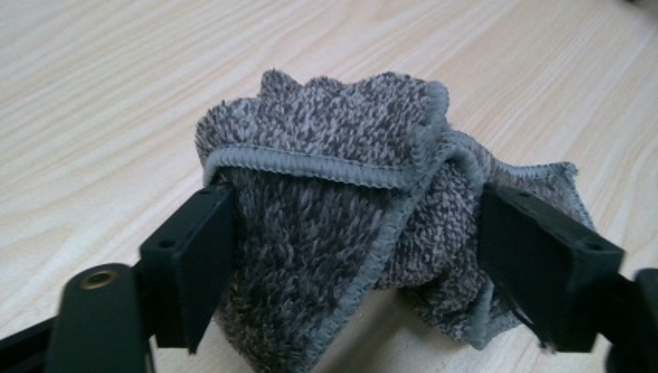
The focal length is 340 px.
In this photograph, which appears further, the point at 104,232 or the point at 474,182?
the point at 104,232

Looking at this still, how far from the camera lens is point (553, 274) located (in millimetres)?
65

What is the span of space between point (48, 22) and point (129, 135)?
0.104 m

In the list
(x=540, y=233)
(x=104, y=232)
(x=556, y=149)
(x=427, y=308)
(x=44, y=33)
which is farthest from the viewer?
(x=44, y=33)

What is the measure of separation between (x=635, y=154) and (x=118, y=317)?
227mm

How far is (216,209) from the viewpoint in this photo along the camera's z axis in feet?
0.252

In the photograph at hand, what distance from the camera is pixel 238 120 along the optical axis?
0.083 meters

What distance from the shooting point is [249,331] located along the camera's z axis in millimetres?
96

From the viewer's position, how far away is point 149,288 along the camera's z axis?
63 millimetres

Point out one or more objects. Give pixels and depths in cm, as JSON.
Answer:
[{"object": "crumpled grey terry cloth", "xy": [342, 140], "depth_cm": 8.4}]

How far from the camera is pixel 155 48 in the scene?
0.620ft

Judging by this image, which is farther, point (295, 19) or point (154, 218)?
point (295, 19)

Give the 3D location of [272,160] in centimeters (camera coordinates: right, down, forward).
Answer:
(-1.3, -0.6, 8.1)

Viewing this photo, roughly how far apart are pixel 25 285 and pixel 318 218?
12.0cm

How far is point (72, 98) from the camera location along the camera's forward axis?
0.552 ft

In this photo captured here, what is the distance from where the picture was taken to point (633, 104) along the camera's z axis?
18.9 cm

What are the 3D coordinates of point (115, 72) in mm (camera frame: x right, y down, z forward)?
(-113, -61, 178)

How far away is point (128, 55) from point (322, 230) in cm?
17.0
